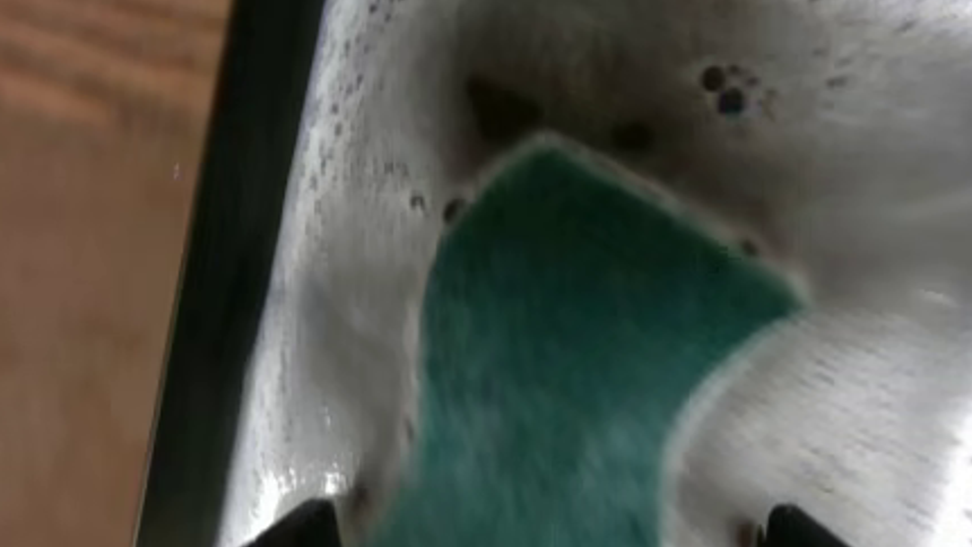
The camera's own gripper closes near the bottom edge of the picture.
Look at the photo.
Does the TCP fall short of the sponge after 3.3 inches along its heading?

nope

how much to nudge the hand left or right for the sponge

right 0.4 inches

